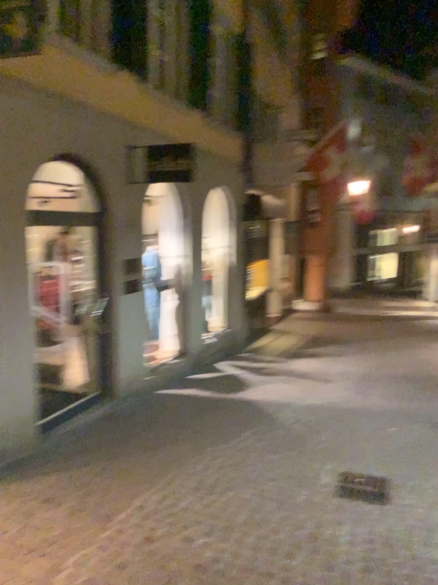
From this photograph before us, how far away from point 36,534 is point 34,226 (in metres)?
2.51

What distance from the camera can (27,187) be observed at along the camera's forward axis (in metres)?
4.00

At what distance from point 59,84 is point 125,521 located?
350 centimetres

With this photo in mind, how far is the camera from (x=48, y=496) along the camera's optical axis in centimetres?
338

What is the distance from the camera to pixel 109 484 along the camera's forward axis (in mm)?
3596

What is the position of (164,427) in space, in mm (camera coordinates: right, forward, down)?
(-546, 4910, 1430)

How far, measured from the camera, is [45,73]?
13.3ft

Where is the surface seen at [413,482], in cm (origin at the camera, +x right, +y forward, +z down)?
(155, 384, 155)

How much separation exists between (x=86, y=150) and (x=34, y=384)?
7.55ft

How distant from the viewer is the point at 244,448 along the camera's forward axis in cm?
447

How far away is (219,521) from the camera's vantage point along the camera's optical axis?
3.14 meters

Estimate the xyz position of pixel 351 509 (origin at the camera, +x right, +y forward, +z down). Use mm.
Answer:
(928, 3371, 1553)

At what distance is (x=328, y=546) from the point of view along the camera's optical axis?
290cm

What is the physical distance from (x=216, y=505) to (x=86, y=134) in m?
3.56

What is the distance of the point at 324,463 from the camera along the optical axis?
4164 mm

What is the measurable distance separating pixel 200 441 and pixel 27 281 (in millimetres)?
2149

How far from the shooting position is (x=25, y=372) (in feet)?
13.3
